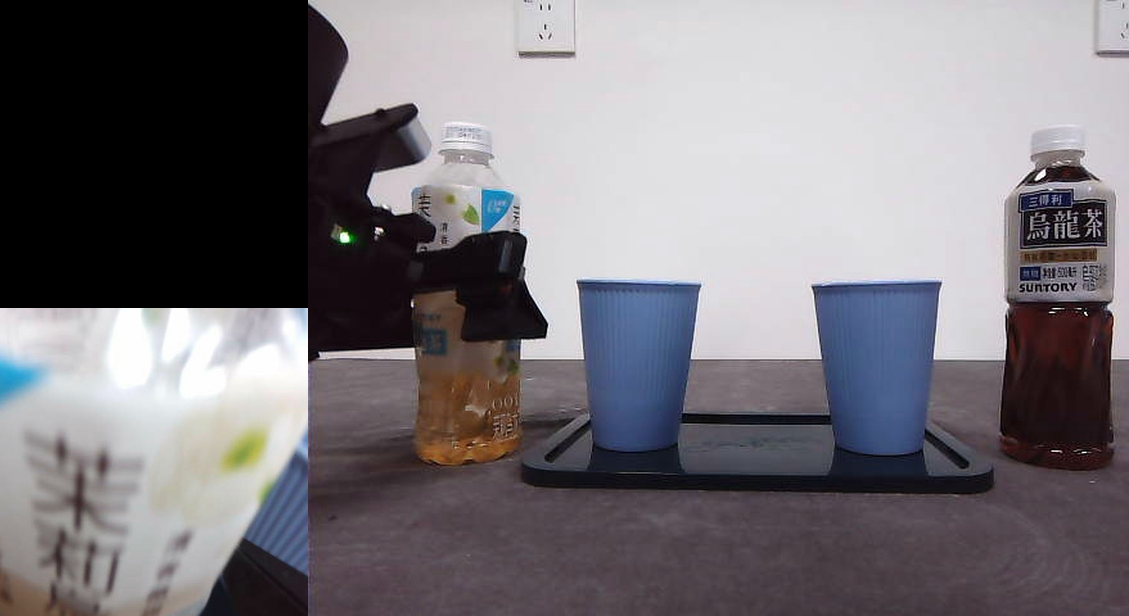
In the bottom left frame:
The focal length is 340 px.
* **tool tip to the bottle seen at column 113, row 464 (centimetres):** 3
